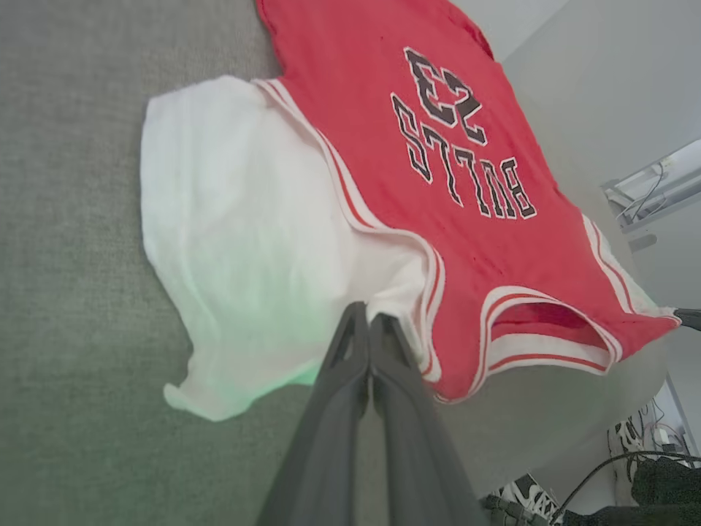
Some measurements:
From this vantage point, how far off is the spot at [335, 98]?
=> 22.6 cm.
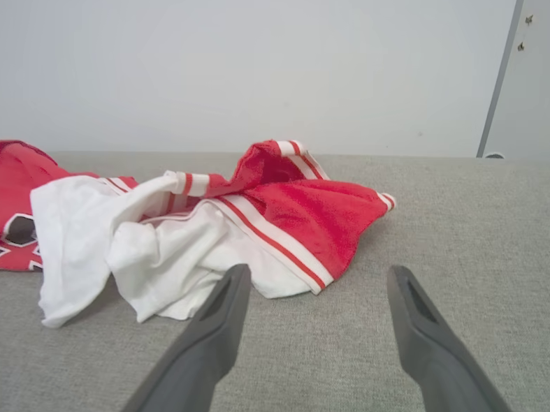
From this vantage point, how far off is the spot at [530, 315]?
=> 18.2 cm.
